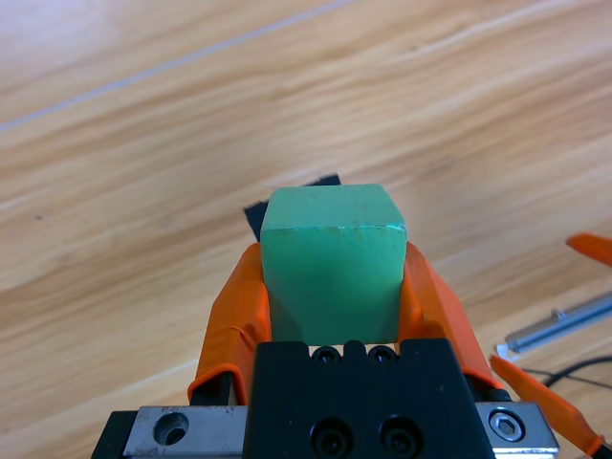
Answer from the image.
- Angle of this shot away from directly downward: 9°
